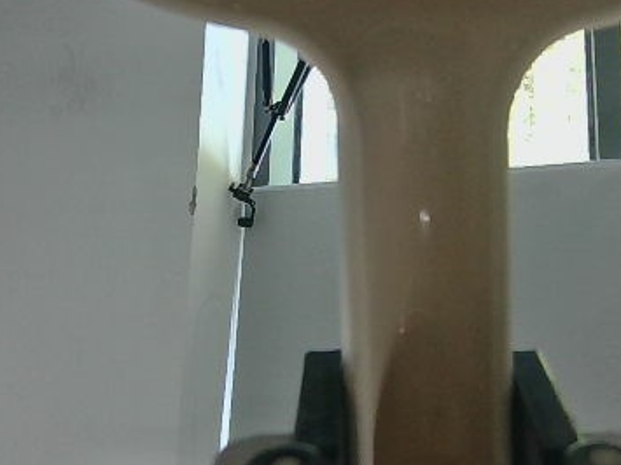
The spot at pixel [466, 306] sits 0.142 metres from the camera.
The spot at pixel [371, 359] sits 0.144 metres from the camera.
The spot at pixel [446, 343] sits 0.143 metres from the camera.
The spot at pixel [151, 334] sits 1.783 metres from the camera.
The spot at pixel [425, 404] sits 0.143 metres from the camera.
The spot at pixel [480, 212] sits 0.141 metres from the camera.
